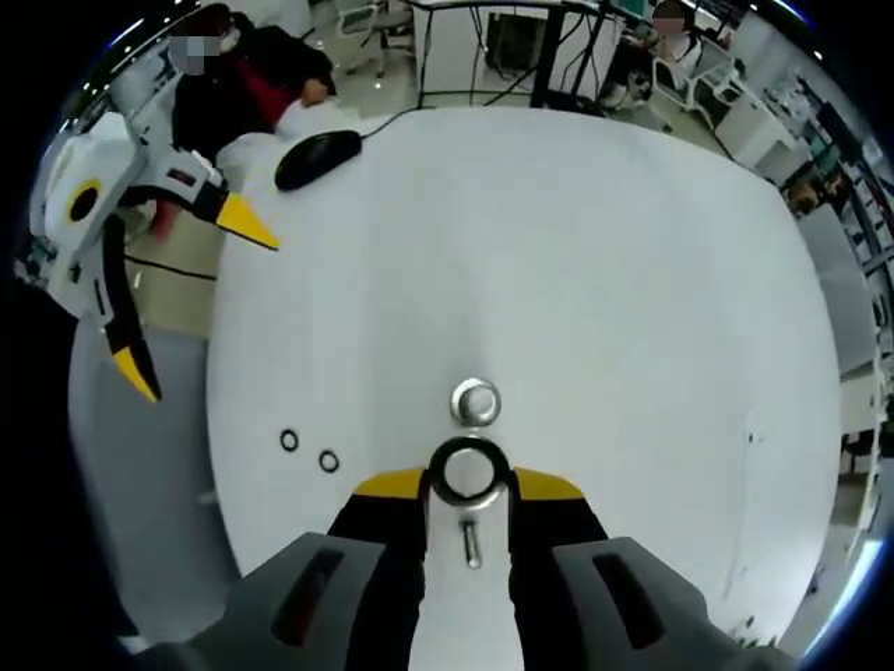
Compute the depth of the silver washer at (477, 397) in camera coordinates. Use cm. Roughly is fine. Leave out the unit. 21
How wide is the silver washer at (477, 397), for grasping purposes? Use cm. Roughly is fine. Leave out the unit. 4
